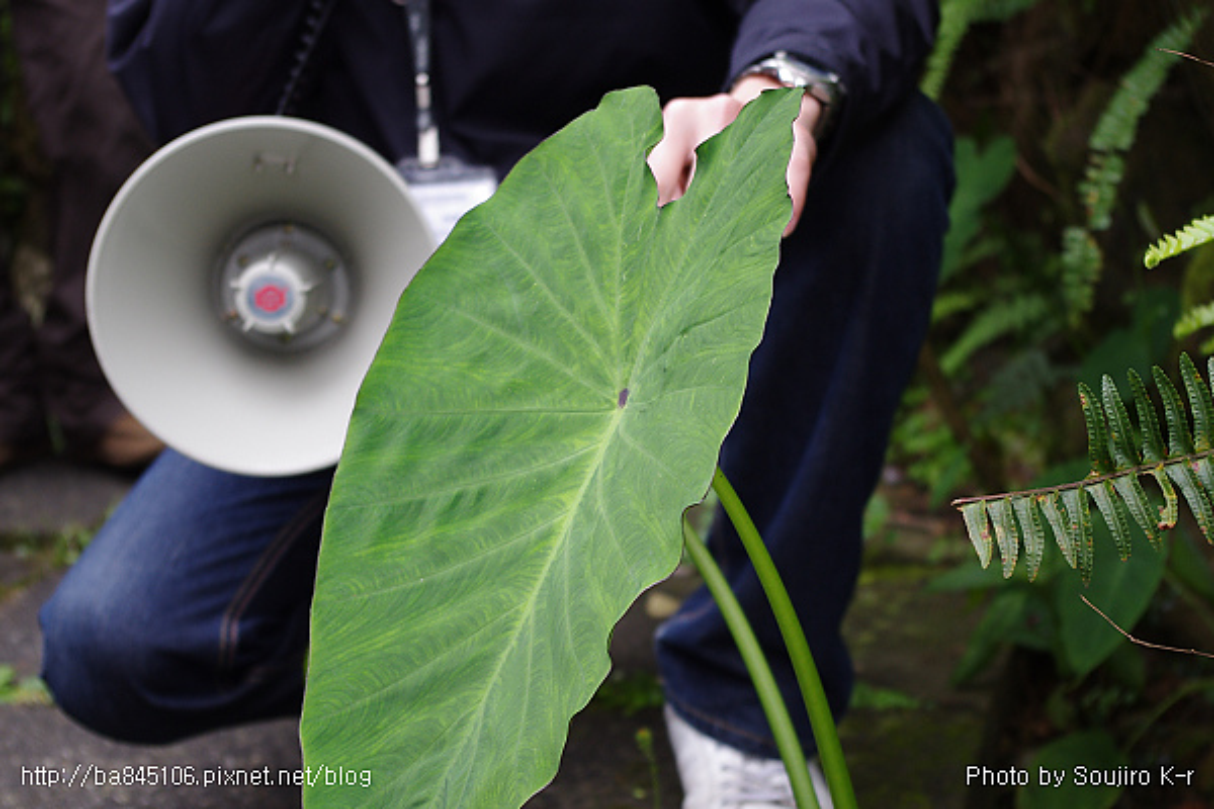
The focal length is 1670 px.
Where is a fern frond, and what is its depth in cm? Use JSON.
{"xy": [1113, 158], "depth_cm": 126.2}
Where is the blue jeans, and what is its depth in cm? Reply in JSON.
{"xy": [786, 456], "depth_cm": 111.5}
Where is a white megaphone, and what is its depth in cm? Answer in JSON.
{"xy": [253, 288], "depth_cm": 108.7}
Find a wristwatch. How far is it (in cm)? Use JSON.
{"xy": [808, 81], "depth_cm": 97.8}
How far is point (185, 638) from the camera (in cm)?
111.9
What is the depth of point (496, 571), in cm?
79.8
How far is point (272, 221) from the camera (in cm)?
111.2
